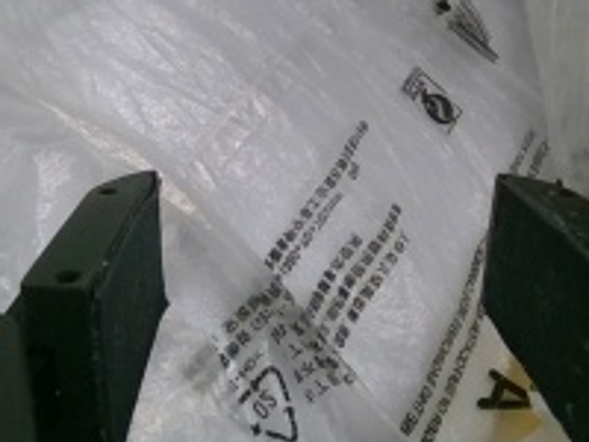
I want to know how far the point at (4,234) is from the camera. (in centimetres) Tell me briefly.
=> The depth is 13.0 cm.
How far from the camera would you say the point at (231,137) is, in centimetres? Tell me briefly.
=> Approximately 16.8 cm.
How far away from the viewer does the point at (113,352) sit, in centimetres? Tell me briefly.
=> The point at (113,352) sits about 7.9 cm away.
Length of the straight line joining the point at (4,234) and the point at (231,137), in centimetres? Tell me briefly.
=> Estimated: 6.3 cm.
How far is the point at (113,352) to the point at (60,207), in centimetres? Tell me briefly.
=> I get 6.8 cm.
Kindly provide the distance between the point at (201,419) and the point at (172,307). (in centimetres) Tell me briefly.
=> Roughly 2.5 cm.
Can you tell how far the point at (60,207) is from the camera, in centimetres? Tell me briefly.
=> It's roughly 13.8 cm from the lens.
